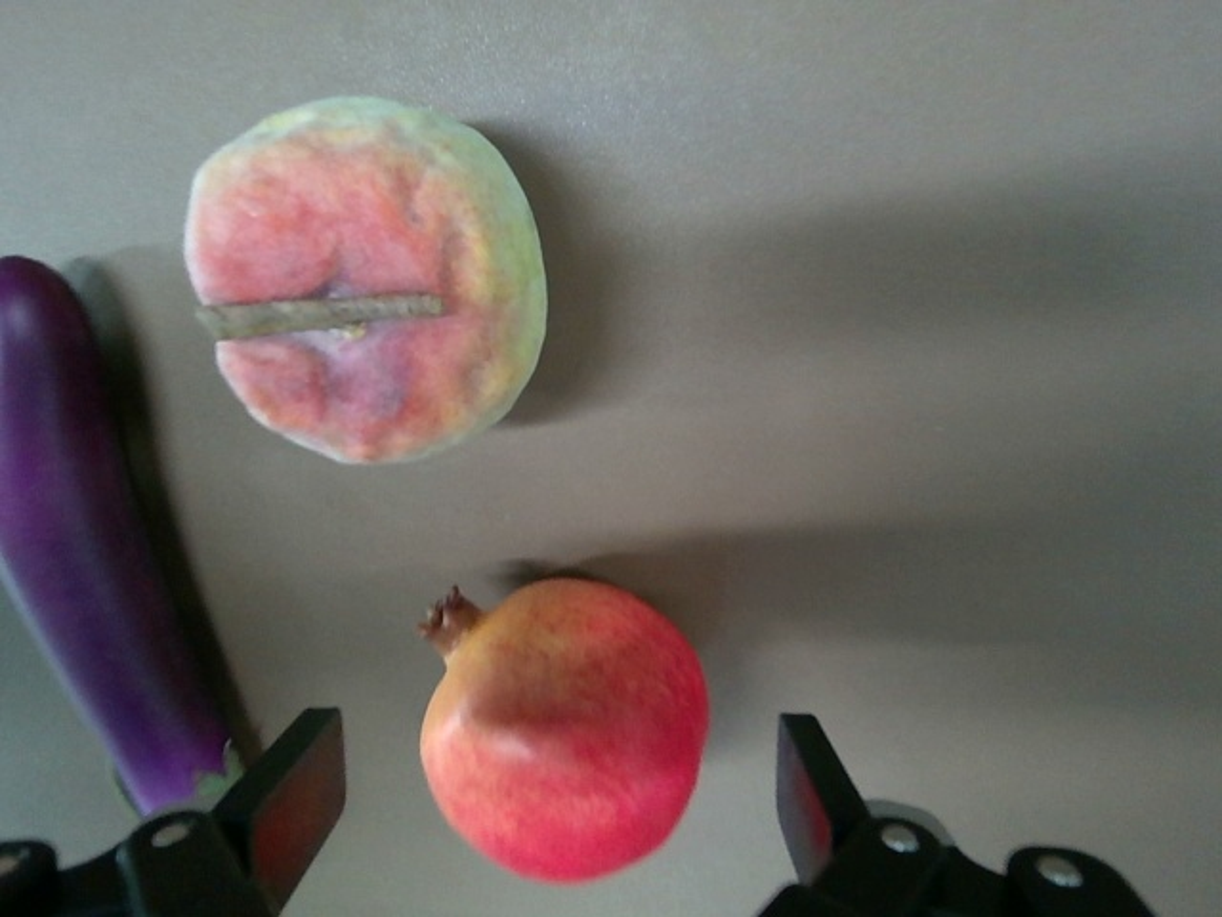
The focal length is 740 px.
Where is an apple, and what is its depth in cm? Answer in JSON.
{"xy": [566, 747], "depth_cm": 16.8}
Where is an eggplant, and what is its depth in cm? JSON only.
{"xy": [84, 518], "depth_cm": 23.2}
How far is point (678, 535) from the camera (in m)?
0.218
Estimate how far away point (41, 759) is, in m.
0.330
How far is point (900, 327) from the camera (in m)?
0.184
